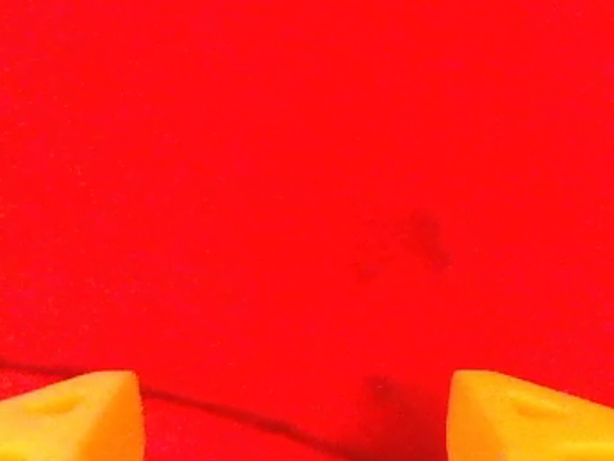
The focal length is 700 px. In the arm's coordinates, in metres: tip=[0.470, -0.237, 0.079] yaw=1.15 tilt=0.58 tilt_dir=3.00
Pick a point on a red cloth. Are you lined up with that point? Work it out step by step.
Red cloth: pixel (293, 70)
Where the gripper would land: (340, 345)
Gap right in the picture ~ -0.008 m
Gap up in the picture ~ 0.058 m
Picture right, in the arm's axes = (cos(yaw), sin(yaw)) = (cos(1.15), sin(1.15)) = (0.408, 0.913)
Picture up, in the arm's axes = (-sin(yaw), cos(yaw)) = (-0.913, 0.408)
Move = gap right * picture right + gap up * picture up = -0.008 * (0.408, 0.913) + 0.058 * (-0.913, 0.408) = (-0.056, 0.016) m
Target = tip + move = (0.470, -0.237) + (-0.056, 0.016) = (0.414, -0.221) m
Length of the move = sqrt((-0.056)**2 + 0.016**2) = 0.058 m
Lined up (within 0.02 m)? 0.058 >= 0.02, so no
